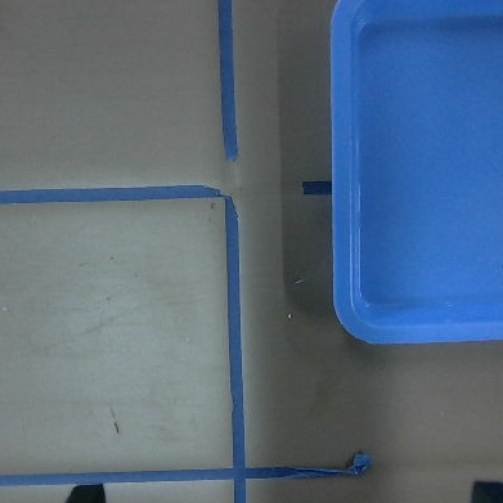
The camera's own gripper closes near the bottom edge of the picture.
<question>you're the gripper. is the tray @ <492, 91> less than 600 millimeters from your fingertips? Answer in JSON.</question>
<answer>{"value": true}</answer>
